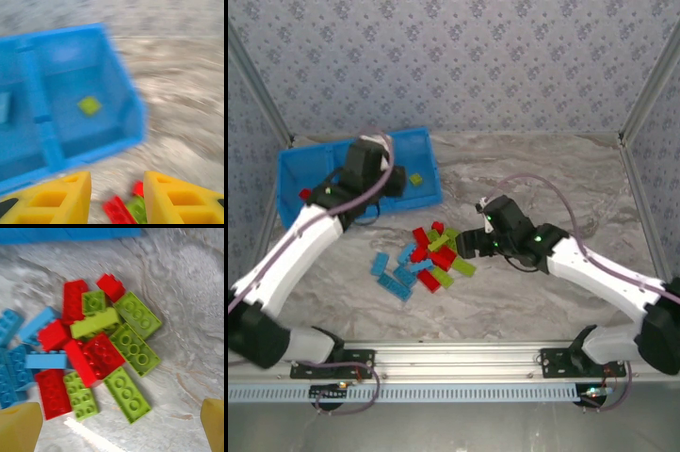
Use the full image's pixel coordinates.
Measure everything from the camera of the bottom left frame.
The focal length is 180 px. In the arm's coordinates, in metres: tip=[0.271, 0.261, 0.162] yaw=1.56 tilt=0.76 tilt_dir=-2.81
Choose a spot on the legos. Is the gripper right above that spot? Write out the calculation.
Legos: at (100, 349)
Spot straight below the gripper: (156, 397)
Offset right in the picture ≈ -0.064 m
Offset up in the picture ≈ 0.060 m
Picture right, in the arm's axes = (cos(yaw), sin(yaw)) = (cos(1.56), sin(1.56)) = (0.011, 1.000)
Picture up, in the arm's axes = (-sin(yaw), cos(yaw)) = (-1.000, 0.011)
Move = offset right × picture right + offset up × picture up = -0.064 × (0.011, 1.000) + 0.060 × (-1.000, 0.011) = (-0.061, -0.063) m
Target = tip + move = (0.271, 0.261) + (-0.061, -0.063) = (0.210, 0.198) m
Length of the move = √((-0.061)² + (-0.063)²) = 0.088 m
Lined up (within 0.02 m)? 0.088 ≥ 0.02, so no
